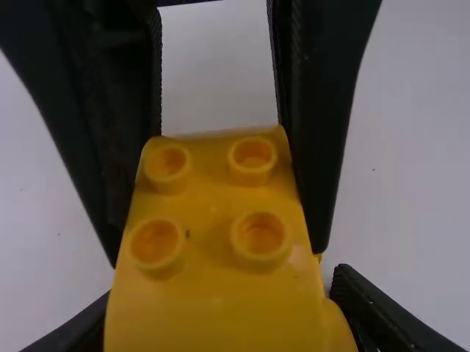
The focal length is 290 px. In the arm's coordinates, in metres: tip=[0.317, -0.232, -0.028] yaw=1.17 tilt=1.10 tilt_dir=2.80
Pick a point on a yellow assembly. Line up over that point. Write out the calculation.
Yellow assembly: pixel (214, 294)
Spot straight below the gripper: (242, 282)
Offset right in the picture: about 0.001 m
Offset up in the picture: about -0.017 m
Picture right, in the arm's axes = (cos(yaw), sin(yaw)) = (cos(1.17), sin(1.17)) = (0.390, 0.921)
Picture up, in the arm's axes = (-sin(yaw), cos(yaw)) = (-0.921, 0.390)
Move = offset right * picture right + offset up * picture up = 0.001 * (0.390, 0.921) + (-0.017) * (-0.921, 0.390) = (0.016, -0.006) m
Target = tip + move = (0.317, -0.232) + (0.016, -0.006) = (0.333, -0.238) m
Length of the move = sqrt(0.016^2 + (-0.006)^2) = 0.017 m
Lined up before the move (within 0.02 m)? 0.017 < 0.02, so yes
